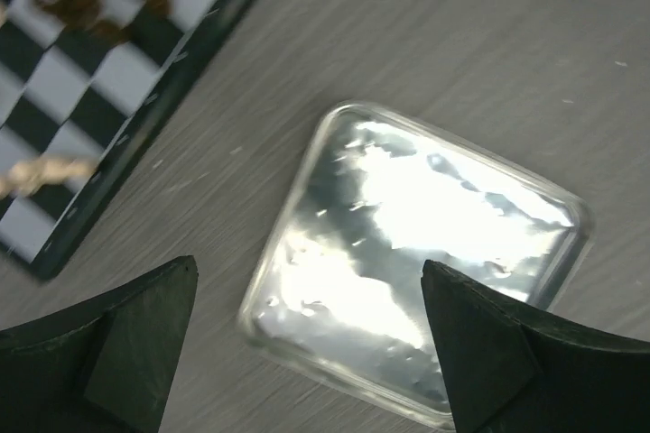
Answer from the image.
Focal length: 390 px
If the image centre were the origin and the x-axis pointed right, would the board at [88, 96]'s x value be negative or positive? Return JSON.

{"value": "negative"}

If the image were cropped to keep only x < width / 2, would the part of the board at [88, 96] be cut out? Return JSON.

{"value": "no"}

